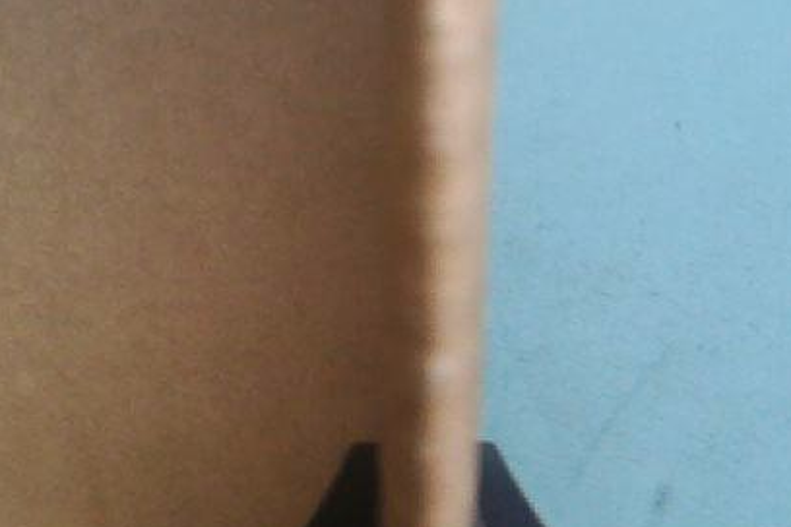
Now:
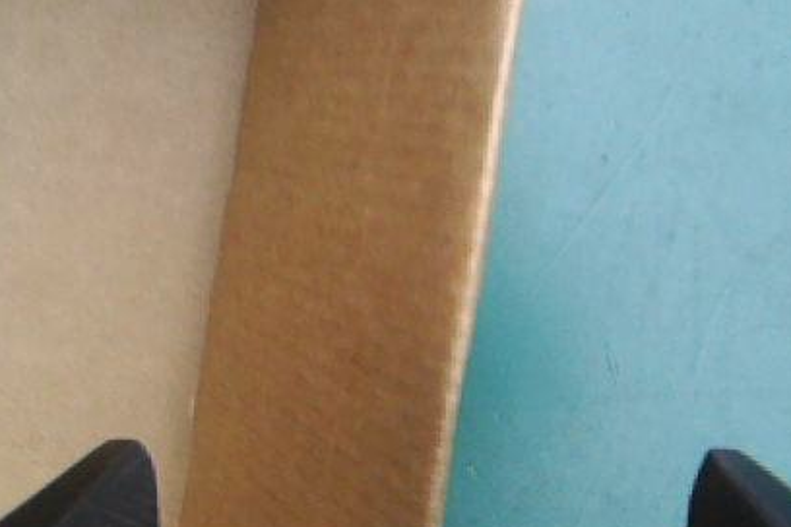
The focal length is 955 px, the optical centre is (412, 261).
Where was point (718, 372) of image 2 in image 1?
[488, 439]
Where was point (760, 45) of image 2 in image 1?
[543, 218]
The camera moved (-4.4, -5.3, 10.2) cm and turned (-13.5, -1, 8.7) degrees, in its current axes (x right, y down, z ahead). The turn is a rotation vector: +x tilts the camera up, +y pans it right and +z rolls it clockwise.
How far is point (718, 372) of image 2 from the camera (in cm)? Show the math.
Match in image 1: (488, 439)
Lens distortion: small
Corrected for the turn = (488, 439) rotated by (13.5, 1, -8.7) degrees = (512, 198)
Parallax in x = 512 - 718 = -206 px
Pixels from centre = 512 - 412 = 100 px
Depth = (focal length * move right - pixels from centre * move ahead) / parallax = (955 * (-4.4) - 100 * 10.2) / (-206) = (-4202 - 1020) / (-206) = -5222 / (-206) = 25.3 cm
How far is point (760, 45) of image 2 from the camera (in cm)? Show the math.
Match in image 1: (543, 218)
Lens distortion: small
Corrected for the turn = (543, 218) rotated by (13.5, 1, -8.7) degrees = (540, -36)
Parallax in x = 540 - 760 = -220 px
Pixels from centre = 540 - 412 = 128 px
Depth = (focal length * move right - pixels from centre * move ahead) / parallax = (955 * (-4.4) - 128 * 10.2) / (-220) = (-4202 - 1305.6) / (-220) = -5507.6 / (-220) = 25.0 cm
